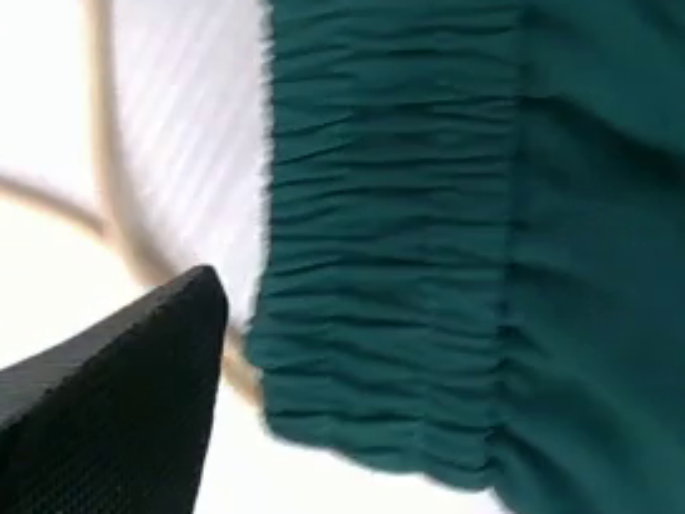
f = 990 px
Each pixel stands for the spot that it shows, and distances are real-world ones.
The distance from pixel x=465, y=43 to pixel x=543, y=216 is 4 cm.
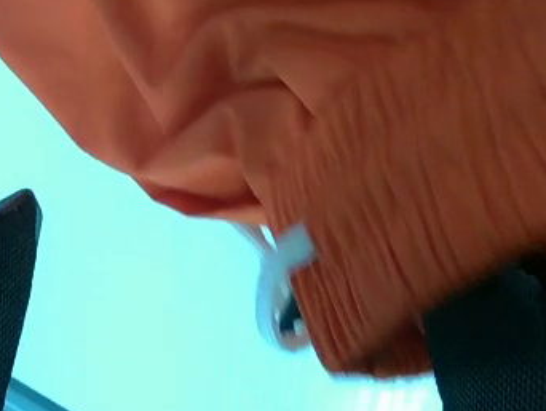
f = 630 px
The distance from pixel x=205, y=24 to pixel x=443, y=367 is 10 cm.
